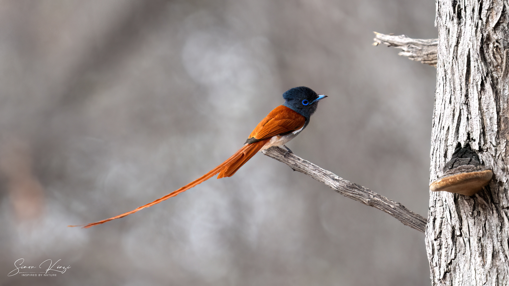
From the camera's viewpoint, the farther of the perched bird and the broken branch stub near (411,47) is the broken branch stub.
From the camera's viewpoint, the farther of the surface at (271,130) and the surface at (478,234) is the surface at (271,130).
A straight line from the broken branch stub near (411,47) to the perched bird near (259,137) would be 10.1 in long.
The range from the camera to the surface at (507,67) is 17.2 in.
Taking depth into account, the surface at (271,130) and the surface at (507,67) are 10.0 in apart.
The segment joining the surface at (505,51) and the surface at (478,234) has a length of 6.6 in.
Judging by eye, the surface at (505,51) is 17.1 in from the camera.
